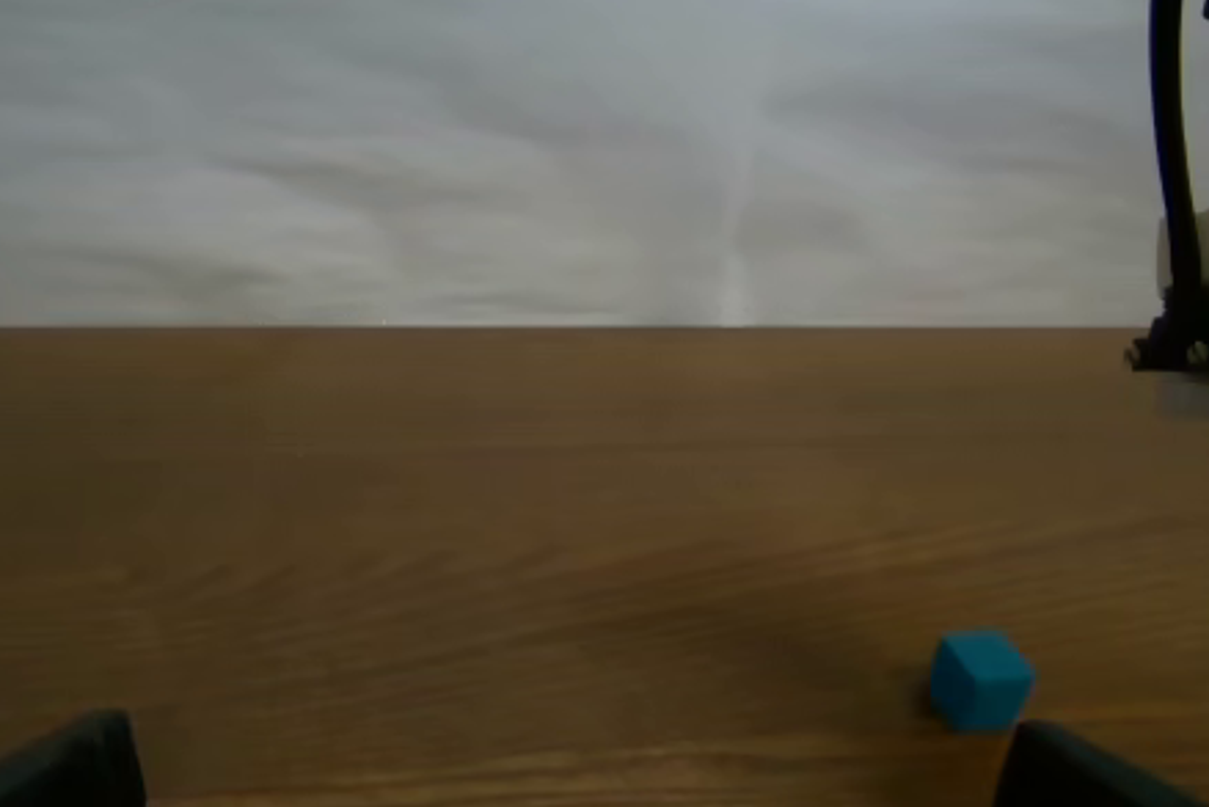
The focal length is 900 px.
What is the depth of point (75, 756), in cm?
8.7
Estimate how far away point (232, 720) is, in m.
0.324
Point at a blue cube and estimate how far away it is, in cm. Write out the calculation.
Position in the image: (979, 684)
Endpoints: (981, 629), (981, 731)
Size in pixels = 731 - 629 = 102 px
Physical size ≈ 3.9 cm
Depth = focal length × physical size / size in pixels = 900 × 3.9 / 102 = 34.4 cm
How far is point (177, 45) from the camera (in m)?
0.526
